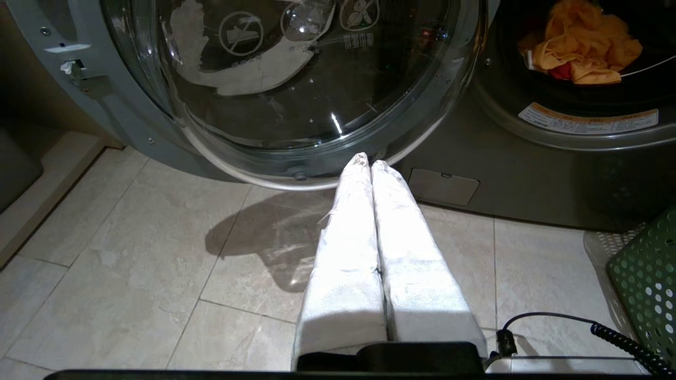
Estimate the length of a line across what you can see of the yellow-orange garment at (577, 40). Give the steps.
Physical size ≈ 18.8 cm
Edge pixels: (546, 27), (630, 62)
Size in pixels = √((630 − 546)² + (62 − 27)²) = 91 px
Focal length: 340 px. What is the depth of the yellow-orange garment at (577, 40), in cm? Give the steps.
Distance from the camera = focal length × physical size ÷ size in pixels = 340 × 18.8 ÷ 91 = 70.2 cm
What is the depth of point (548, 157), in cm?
70.9
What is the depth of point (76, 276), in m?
0.834
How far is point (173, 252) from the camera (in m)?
0.869
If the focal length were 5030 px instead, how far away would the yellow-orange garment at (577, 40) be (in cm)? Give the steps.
Distance from the camera = focal length × physical size ÷ size in pixels = 5030 × 18.8 ÷ 91 = 1039.2 cm
